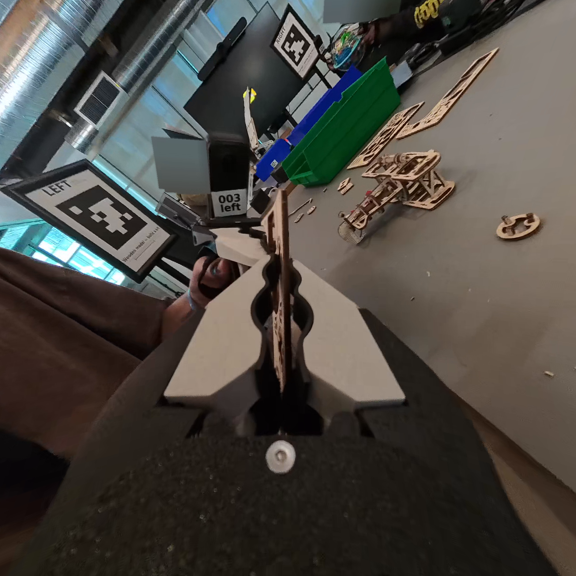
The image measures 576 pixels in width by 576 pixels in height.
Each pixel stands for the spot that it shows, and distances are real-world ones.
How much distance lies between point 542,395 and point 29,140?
18.929ft

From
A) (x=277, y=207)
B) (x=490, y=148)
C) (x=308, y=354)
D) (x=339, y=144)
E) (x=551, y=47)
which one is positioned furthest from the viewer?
(x=339, y=144)

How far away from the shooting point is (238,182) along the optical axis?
266 mm

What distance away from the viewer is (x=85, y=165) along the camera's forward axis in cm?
67.1

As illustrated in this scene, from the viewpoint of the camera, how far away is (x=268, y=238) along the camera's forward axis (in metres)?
0.164

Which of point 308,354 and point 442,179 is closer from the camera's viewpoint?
point 308,354

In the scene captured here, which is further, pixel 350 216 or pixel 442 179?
pixel 350 216

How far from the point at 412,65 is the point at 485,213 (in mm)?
764

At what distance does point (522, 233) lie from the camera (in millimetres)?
187

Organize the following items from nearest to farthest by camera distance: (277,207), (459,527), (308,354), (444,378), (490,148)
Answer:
(459,527) < (308,354) < (277,207) < (444,378) < (490,148)

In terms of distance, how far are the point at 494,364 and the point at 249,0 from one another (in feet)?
21.230

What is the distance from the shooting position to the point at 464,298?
192 mm

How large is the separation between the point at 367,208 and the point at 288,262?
0.251 m

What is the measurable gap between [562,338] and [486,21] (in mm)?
673

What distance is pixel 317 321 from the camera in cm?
8.9

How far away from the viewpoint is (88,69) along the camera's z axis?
360.4 cm

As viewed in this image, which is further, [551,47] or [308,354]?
[551,47]

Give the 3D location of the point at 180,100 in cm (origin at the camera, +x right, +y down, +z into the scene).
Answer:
(-194.7, -339.6, 443.4)

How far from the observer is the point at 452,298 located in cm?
19.9

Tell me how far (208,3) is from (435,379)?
6.266 metres

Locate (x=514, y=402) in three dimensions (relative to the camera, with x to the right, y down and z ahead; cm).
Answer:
(12.4, 6.2, 13.6)

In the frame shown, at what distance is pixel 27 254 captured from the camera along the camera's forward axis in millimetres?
4560

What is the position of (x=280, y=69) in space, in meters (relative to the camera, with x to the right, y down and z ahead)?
(-0.105, -3.003, 3.365)
